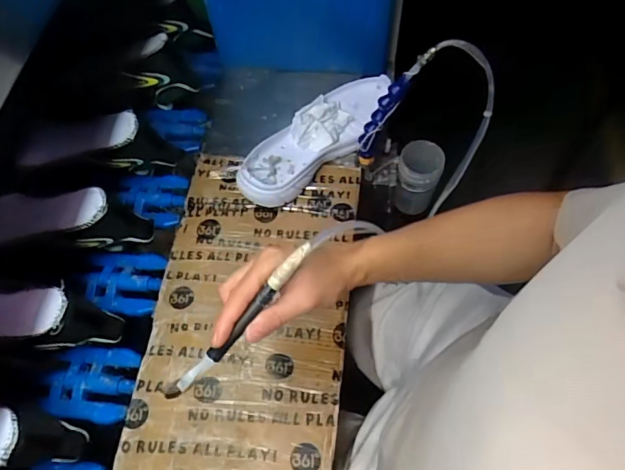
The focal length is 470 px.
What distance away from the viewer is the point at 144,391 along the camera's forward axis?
56.4cm

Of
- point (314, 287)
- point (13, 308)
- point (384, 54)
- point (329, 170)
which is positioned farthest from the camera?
point (384, 54)

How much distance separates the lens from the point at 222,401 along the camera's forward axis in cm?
55.2

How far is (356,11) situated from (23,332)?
0.84 m

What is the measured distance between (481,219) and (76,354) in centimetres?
53.6

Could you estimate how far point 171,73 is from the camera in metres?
0.77

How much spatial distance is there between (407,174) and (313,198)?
181 mm

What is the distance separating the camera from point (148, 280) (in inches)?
26.45

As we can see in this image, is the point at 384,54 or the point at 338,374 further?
the point at 384,54

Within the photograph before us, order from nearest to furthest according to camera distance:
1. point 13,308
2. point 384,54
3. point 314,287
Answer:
point 314,287
point 13,308
point 384,54

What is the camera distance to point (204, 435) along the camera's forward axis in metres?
0.54

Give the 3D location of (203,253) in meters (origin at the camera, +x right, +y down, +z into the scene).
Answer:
(-0.150, 0.026, 0.648)

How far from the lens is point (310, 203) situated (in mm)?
678

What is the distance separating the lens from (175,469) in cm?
52.1

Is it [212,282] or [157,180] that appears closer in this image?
[212,282]

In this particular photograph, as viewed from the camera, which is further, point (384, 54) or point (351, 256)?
point (384, 54)

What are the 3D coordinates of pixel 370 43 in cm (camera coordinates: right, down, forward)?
(13.5, -44.7, 109.2)

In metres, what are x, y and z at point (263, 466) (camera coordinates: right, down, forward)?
(-0.055, 0.258, 0.522)

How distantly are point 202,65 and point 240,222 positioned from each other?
0.37 metres

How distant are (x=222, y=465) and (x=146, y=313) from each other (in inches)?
9.09

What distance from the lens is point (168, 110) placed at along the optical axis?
834 millimetres

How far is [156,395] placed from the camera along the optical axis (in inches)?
21.99

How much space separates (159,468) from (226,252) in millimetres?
271
